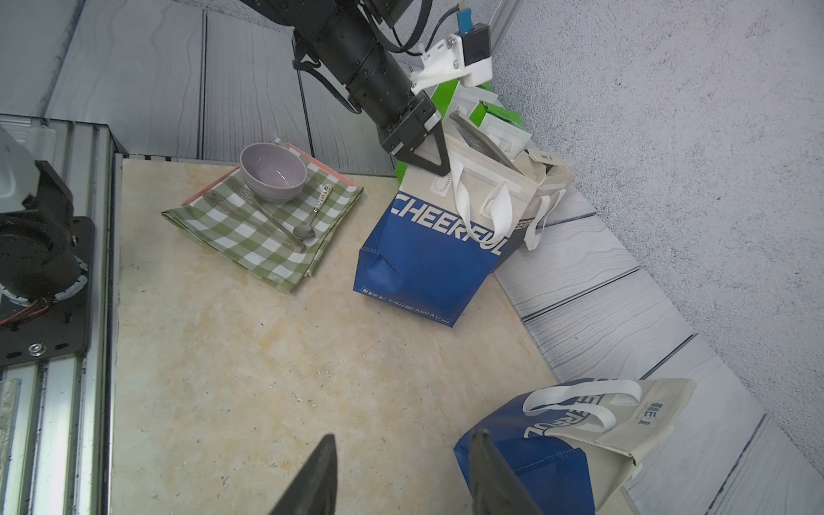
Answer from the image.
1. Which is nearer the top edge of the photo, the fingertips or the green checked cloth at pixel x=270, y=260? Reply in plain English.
The green checked cloth at pixel x=270, y=260 is nearer the top of the photo than the fingertips.
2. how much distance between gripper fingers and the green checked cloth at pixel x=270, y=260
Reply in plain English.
The gap from the gripper tips to the green checked cloth at pixel x=270, y=260 is around 447 mm.
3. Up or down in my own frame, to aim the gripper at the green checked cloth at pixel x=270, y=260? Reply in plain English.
In the tool frame, the vertical direction toward the green checked cloth at pixel x=270, y=260 is down.
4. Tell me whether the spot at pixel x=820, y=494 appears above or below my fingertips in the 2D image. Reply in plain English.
The spot at pixel x=820, y=494 appears below the fingertips in the 2D image.
